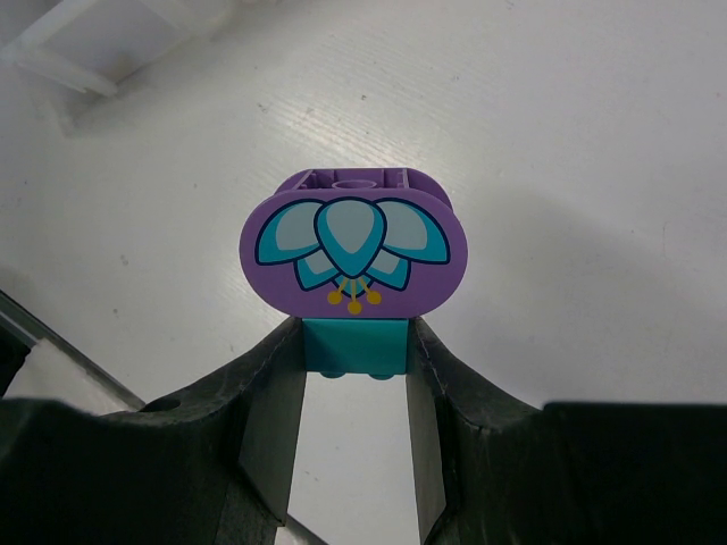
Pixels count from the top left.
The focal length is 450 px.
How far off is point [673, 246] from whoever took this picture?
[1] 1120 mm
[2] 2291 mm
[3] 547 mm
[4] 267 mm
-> [4]
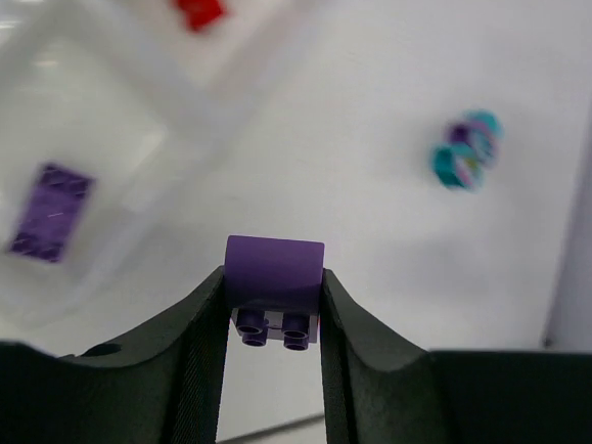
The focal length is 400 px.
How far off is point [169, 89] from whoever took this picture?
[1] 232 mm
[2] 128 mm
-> [1]
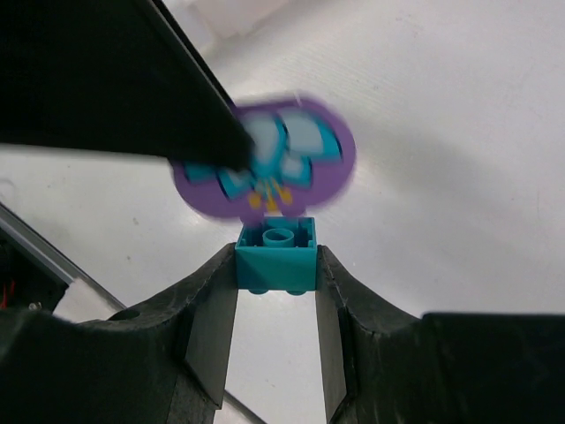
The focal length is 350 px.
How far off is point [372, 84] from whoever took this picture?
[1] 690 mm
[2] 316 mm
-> [2]
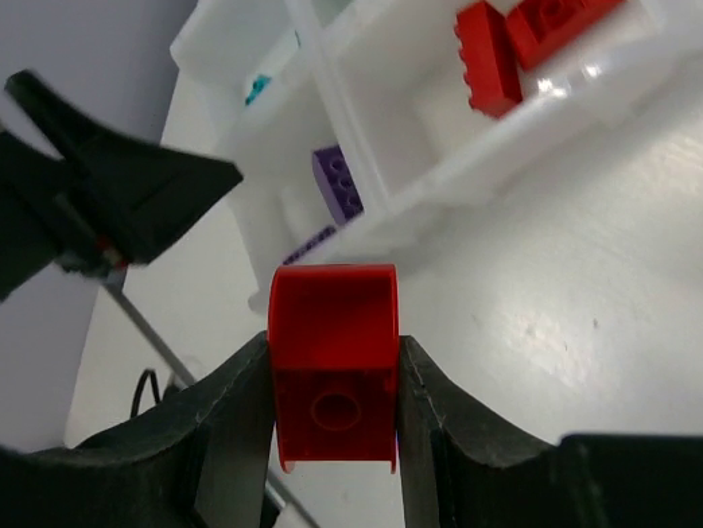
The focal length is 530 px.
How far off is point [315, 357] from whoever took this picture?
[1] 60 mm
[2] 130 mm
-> [2]
